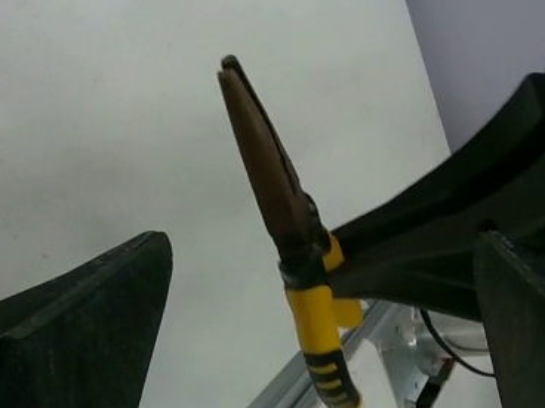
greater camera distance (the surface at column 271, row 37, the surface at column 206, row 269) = surface at column 271, row 37
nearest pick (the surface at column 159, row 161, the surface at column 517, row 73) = surface at column 159, row 161
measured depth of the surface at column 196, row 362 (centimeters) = 34.7
